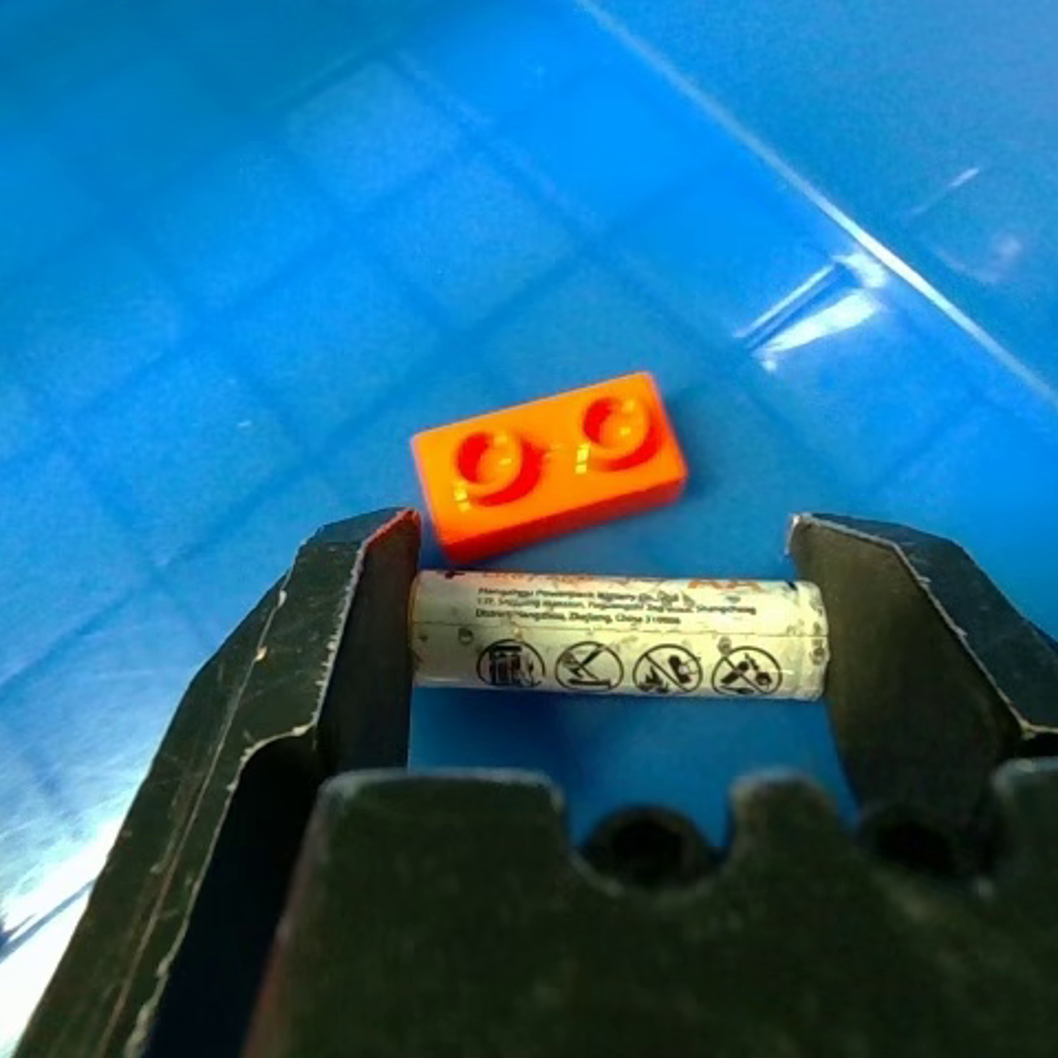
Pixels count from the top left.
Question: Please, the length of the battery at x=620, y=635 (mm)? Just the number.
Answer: 50

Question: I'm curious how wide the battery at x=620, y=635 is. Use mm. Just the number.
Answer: 14

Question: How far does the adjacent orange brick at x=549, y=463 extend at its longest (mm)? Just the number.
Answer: 32

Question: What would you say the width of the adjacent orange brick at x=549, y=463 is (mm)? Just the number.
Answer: 17

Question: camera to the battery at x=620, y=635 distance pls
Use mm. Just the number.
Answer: 104

